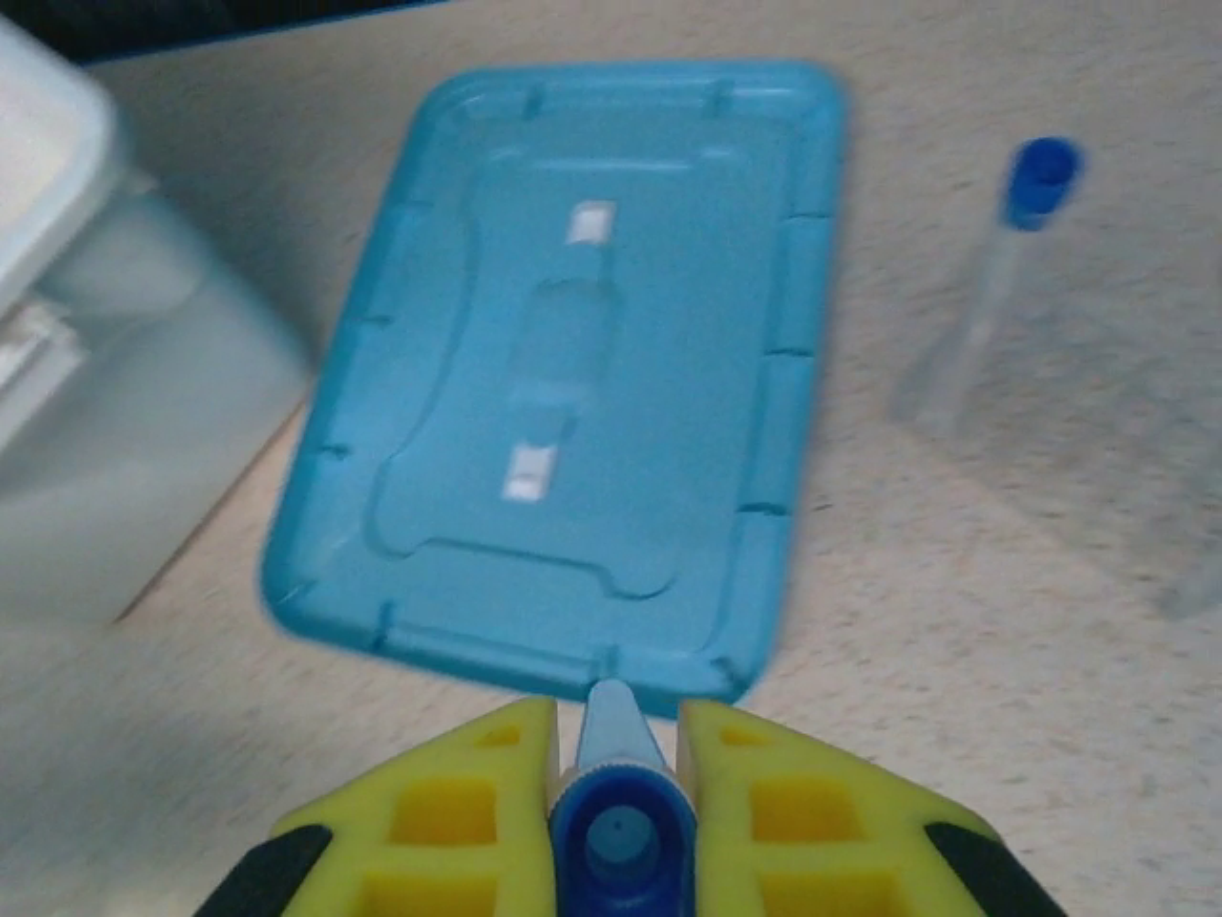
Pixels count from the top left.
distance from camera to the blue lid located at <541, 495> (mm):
349
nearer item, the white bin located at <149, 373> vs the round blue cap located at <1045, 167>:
round blue cap
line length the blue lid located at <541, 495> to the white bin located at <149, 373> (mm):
172
